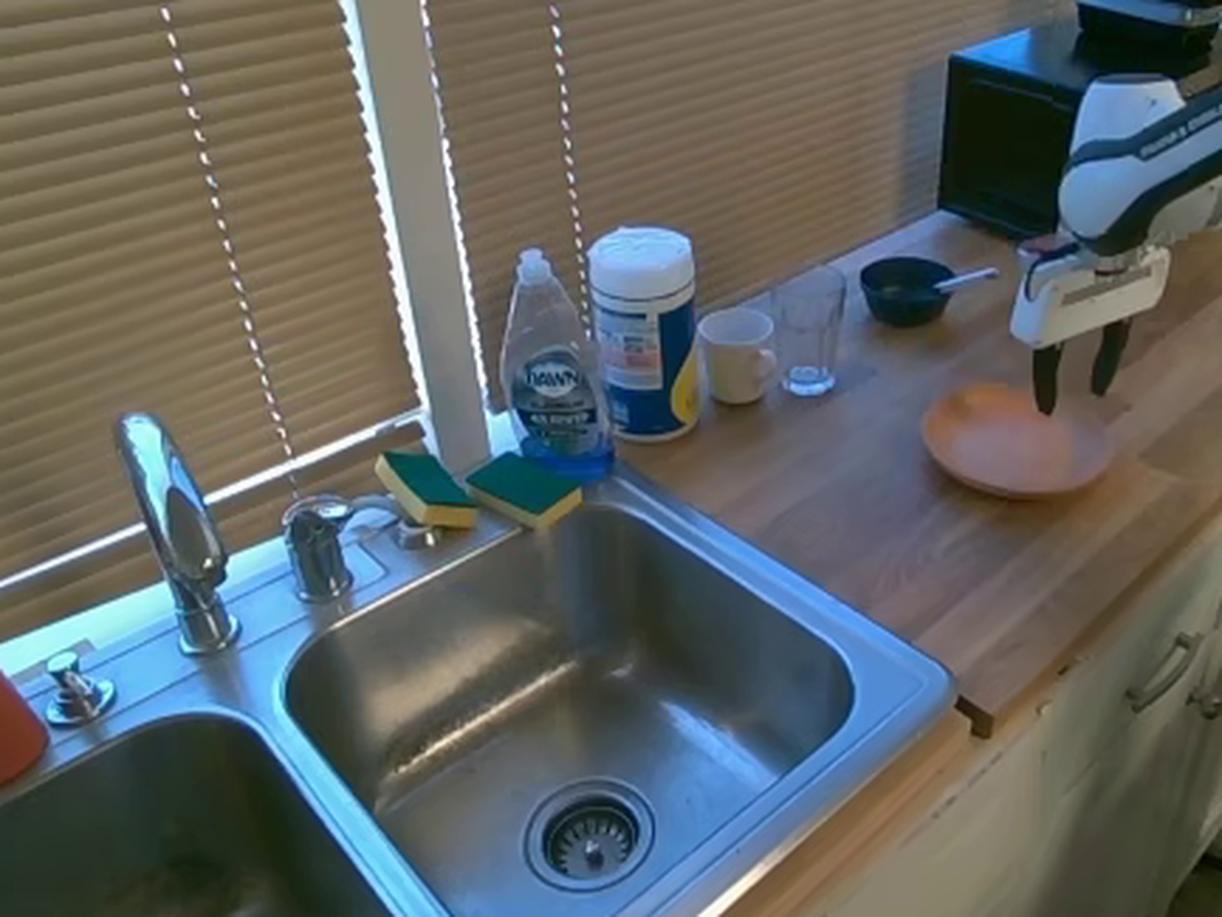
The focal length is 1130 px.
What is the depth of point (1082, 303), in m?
1.109
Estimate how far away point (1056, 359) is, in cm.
113.5
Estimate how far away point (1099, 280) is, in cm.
111.4
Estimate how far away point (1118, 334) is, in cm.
118.0
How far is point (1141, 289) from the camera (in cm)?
115.8
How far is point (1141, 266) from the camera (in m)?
1.146
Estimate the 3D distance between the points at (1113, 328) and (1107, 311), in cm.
4.8
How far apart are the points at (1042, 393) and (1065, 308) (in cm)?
10.6
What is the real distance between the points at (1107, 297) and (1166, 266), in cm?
8.4
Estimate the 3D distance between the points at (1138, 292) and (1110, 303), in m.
0.043
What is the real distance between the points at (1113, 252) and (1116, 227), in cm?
3.0
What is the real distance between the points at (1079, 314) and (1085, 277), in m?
0.039
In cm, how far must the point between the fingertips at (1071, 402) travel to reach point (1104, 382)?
4.4
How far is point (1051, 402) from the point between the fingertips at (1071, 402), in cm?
5.2
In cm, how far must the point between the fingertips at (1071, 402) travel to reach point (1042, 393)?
5.7
